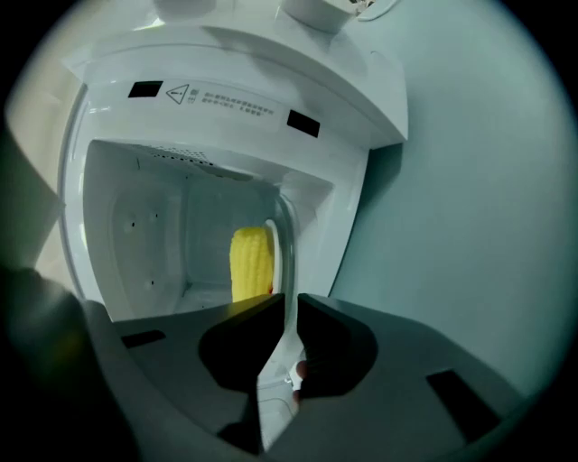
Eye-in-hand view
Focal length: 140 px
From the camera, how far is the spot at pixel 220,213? 27.1cm
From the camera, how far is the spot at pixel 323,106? 6.4cm
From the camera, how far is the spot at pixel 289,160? 7.9cm
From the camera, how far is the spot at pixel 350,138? 8.3cm
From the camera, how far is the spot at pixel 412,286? 7.0cm
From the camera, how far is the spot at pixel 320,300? 8.5cm
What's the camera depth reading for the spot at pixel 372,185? 10.8cm
